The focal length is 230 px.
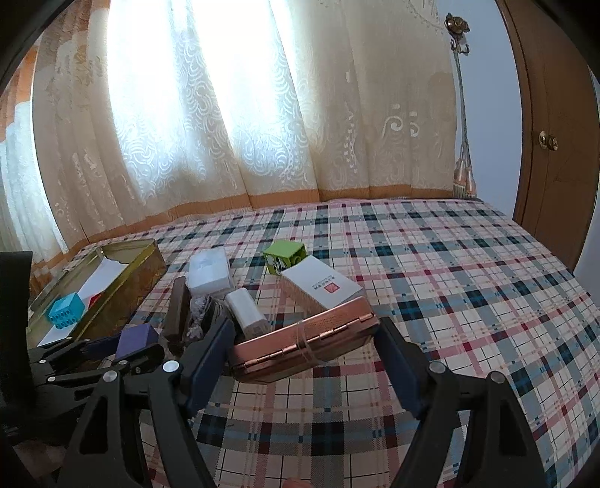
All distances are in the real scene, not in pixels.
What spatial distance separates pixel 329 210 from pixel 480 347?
34.0cm

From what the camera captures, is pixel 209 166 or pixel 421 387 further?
pixel 209 166

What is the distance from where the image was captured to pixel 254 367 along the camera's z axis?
0.313 feet

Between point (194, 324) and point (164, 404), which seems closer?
point (164, 404)

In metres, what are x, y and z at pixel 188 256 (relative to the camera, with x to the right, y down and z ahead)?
(-0.187, -0.003, 0.345)

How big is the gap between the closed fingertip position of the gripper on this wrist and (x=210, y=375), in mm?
63

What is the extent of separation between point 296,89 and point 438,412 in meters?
0.46

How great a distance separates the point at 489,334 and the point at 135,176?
0.67 metres

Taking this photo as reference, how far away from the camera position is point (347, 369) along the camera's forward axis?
0.16m

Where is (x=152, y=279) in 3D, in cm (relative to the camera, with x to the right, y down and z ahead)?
(-21.6, 3.0, 28.0)

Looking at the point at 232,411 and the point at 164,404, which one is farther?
the point at 232,411

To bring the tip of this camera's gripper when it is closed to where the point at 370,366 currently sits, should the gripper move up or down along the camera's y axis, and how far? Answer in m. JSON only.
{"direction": "down", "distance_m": 0.047}

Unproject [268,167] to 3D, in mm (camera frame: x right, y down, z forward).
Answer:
(-66, -177, 419)

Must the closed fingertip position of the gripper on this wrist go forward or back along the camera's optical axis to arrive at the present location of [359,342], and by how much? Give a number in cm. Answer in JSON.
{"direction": "back", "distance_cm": 2.4}

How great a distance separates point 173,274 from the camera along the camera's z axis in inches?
12.03

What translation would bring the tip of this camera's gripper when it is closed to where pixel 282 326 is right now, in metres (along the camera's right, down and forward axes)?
(-0.020, 0.026, 0.078)

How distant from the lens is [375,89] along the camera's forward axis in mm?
316

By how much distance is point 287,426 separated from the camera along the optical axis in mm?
126

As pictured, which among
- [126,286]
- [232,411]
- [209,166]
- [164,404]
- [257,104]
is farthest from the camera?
[209,166]

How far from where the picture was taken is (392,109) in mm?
336

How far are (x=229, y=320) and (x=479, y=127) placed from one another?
65.1 cm

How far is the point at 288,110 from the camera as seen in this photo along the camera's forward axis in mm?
348

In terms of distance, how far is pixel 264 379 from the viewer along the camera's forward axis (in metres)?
0.10

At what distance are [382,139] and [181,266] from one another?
41.7 cm

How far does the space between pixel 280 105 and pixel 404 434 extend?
0.46 meters

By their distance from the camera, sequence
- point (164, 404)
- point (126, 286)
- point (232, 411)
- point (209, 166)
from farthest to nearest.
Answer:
point (209, 166) > point (126, 286) > point (232, 411) > point (164, 404)

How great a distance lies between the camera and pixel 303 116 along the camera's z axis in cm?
36.7
